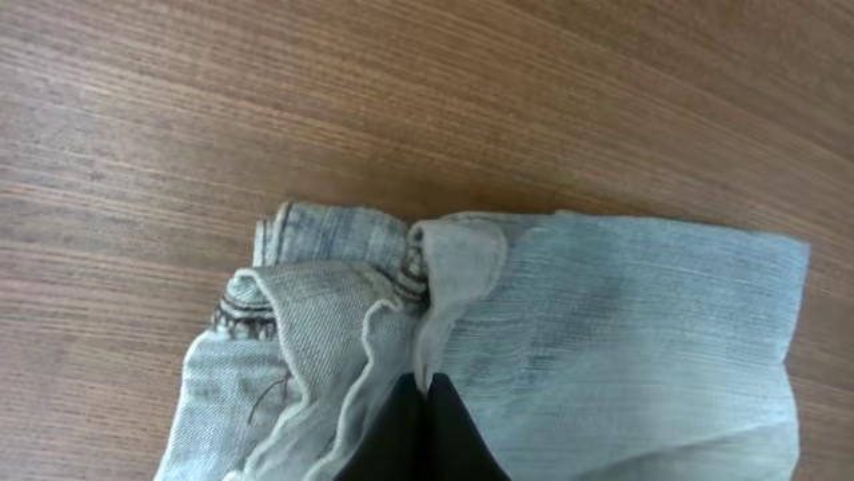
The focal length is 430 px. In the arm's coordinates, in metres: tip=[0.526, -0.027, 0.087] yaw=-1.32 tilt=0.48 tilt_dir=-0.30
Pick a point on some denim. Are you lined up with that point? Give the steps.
Denim: pixel (603, 325)
Going straight down, the gripper lands at: (367, 307)
Gap right in the image: about 0.105 m
Gap up in the image: about -0.009 m
Image right, in the arm's axes = (cos(yaw), sin(yaw)) = (cos(-1.32), sin(-1.32)) = (0.248, -0.969)
Image up, in the arm's axes = (-sin(yaw), cos(yaw)) = (0.969, 0.248)
Move = gap right * image right + gap up * image up = 0.105 * (0.248, -0.969) + (-0.009) * (0.969, 0.248) = (0.017, -0.104) m
Target = tip + move = (0.526, -0.027) + (0.017, -0.104) = (0.543, -0.131) m
Distance to move = sqrt(0.017^2 + (-0.104)^2) = 0.105 m
Lined up (within 0.02 m)? 0.105 >= 0.02, so no
